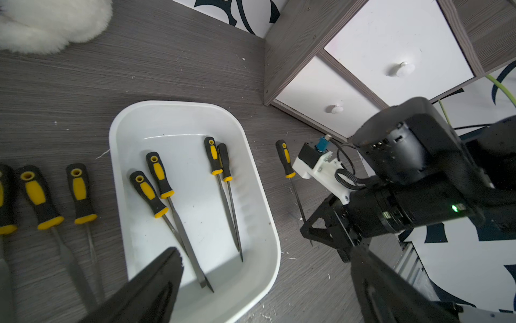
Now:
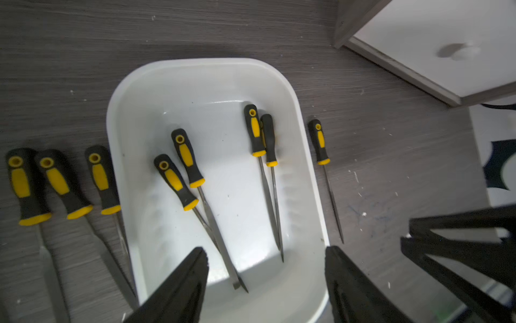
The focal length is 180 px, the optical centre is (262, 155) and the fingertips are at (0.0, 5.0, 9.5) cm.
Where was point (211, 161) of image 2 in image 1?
[178, 178]
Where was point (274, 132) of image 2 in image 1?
[228, 156]
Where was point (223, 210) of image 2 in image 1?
[189, 218]
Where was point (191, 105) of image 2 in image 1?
[162, 135]
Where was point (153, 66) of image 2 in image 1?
[145, 103]
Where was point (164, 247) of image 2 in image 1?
[136, 251]
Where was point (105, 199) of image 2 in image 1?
[79, 209]
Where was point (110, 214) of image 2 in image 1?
[83, 223]
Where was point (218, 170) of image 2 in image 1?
[184, 186]
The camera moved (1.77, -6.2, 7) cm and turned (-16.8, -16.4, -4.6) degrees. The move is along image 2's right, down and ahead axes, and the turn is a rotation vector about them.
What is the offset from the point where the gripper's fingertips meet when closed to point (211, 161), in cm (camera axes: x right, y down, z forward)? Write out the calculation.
Same point in image 1: (178, 178)
Lens distortion: small
Corrected for the turn = (178, 178) rotated by (16.8, 16.4, 4.6) degrees = (235, 120)
Disparity in y = 120 − 161 = -41 px
Pixels from centre = 120 − 155 = -35 px
Depth = (focal length × move down − pixels from centre × move ahead) ÷ disparity = (180 × (-6.2) − (-35) × 7) ÷ (-41) = (-1116 − (-245)) ÷ (-41) = -871 ÷ (-41) = 21.2 cm
Right of the camera = (x − centre x) × depth ÷ focal length = (211 − 262) × 21.2 ÷ 180 = -6.0 cm
Down from the camera = (y − centre y) × depth ÷ focal length = (161 − 155) × 21.2 ÷ 180 = 0.7 cm
From the fingertips = (right, down, depth) − fingertips = (-6.0, 0.7, 21.2) − (0.0, 5.0, 9.5) = (-6.0, -4.3, 11.7) cm
Would the fingertips close on that exact spot? no
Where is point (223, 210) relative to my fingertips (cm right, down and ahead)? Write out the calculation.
Same point in image 1: (189, 218)
Lens distortion: small
Corrected for the turn = (189, 218) rotated by (16.8, 16.4, 4.6) degrees = (244, 157)
Disparity in y = 157 − 210 = -53 px
Pixels from centre = 157 − 155 = 2 px
Depth = (focal length × move down − pixels from centre × move ahead) ÷ disparity = (180 × (-6.2) − 2 × 7) ÷ (-53) = (-1116 − 14) ÷ (-53) = -1130 ÷ (-53) = 21.3 cm
Right of the camera ≈ -4.6 cm
Down from the camera ≈ 6.1 cm
From the fingertips = (right, down, depth) − fingertips = (-4.6, 6.1, 21.3) − (0.0, 5.0, 9.5) = (-4.6, 1.1, 11.8) cm
Would the fingertips close on that exact spot? no
